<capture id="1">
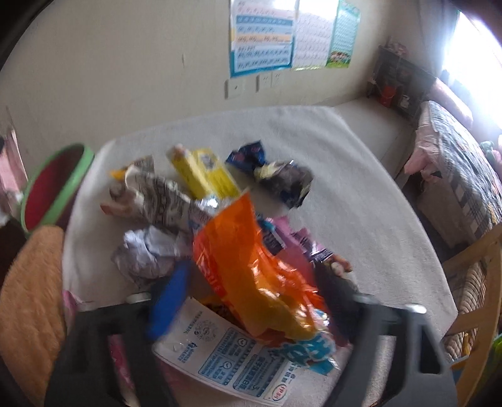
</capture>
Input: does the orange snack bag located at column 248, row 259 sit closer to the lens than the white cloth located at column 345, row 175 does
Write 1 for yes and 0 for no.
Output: 1
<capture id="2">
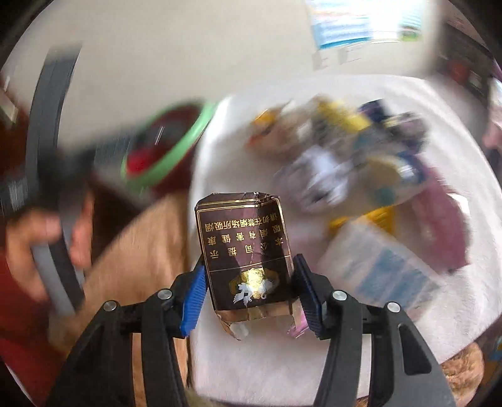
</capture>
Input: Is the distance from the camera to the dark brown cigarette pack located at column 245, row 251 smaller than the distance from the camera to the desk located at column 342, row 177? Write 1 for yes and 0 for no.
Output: 1
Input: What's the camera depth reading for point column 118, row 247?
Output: around 22.9 cm
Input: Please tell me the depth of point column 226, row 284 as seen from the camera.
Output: around 9.9 cm
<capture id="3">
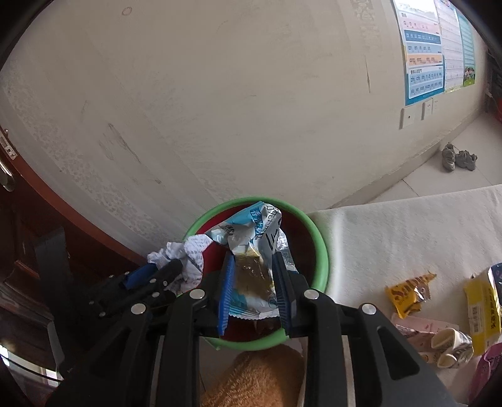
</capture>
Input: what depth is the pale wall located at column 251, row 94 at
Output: around 33.3 cm
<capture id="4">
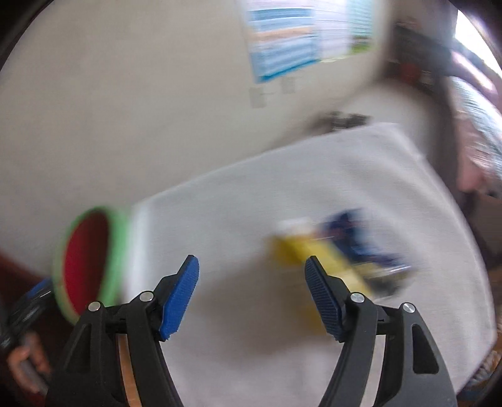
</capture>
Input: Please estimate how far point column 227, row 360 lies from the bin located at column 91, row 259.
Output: around 40.0 cm
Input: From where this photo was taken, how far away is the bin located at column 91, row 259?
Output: around 33.7 cm
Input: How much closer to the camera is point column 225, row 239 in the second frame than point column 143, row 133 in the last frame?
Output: 32.4 cm
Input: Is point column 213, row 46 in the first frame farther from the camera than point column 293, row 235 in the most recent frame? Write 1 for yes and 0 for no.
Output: 1
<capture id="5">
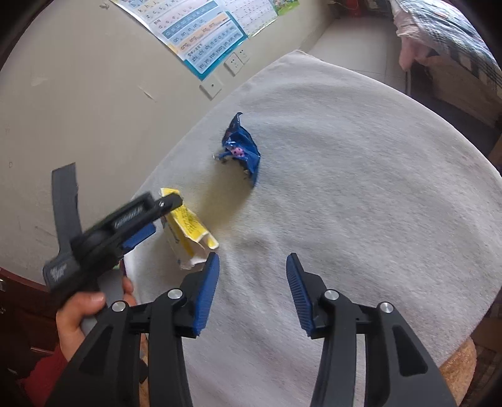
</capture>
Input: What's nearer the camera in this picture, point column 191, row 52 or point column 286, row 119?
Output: point column 286, row 119
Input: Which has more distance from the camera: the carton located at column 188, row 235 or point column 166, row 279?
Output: point column 166, row 279
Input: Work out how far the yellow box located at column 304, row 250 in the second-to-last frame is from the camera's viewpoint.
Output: around 15.9 cm
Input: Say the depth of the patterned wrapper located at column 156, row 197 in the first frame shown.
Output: around 17.6 cm
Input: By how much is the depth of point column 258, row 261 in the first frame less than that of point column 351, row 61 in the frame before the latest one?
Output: 72.0 cm
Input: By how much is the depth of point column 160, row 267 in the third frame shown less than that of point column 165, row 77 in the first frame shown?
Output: 27.9 cm
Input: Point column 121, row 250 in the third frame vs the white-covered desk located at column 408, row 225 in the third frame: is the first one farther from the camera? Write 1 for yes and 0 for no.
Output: 1
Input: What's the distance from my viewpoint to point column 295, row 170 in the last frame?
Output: around 21.7 cm
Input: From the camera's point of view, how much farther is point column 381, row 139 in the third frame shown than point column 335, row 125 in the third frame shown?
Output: around 7.2 cm
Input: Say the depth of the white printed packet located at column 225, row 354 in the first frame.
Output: around 9.9 cm
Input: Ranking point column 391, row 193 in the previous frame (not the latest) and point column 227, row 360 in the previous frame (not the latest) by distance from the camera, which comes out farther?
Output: point column 391, row 193 in the previous frame (not the latest)
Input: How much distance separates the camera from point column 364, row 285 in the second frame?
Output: around 11.2 cm
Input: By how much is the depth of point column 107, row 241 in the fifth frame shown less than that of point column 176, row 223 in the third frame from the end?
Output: 40.4 cm
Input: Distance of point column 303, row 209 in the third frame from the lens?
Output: around 64.4 cm
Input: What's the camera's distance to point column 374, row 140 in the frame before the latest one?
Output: around 28.4 cm
